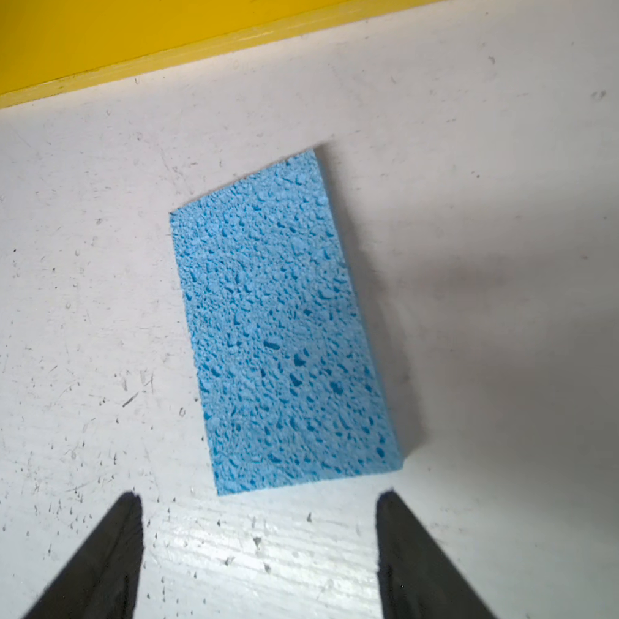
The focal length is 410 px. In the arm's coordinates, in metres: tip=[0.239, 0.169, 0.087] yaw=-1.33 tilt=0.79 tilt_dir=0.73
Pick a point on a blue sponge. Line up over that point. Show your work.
Blue sponge: pixel (295, 409)
Where the gripper would land: (329, 458)
Error right in the image ≈ -0.014 m
Error up in the image ≈ 0.016 m
Image right, in the arm's axes = (cos(yaw), sin(yaw)) = (cos(-1.33), sin(-1.33)) = (0.238, -0.971)
Image up, in the arm's axes = (-sin(yaw), cos(yaw)) = (0.971, 0.238)
Move = error right × image right + error up × image up = -0.014 × (0.238, -0.971) + 0.016 × (0.971, 0.238) = (0.012, 0.017) m
New position = tip + move = (0.239, 0.169) + (0.012, 0.017) = (0.251, 0.186) m
Distance to move = √(0.012² + 0.017²) = 0.021 m
Already lined up (within 0.02 m)? 0.021 ≥ 0.02, so no
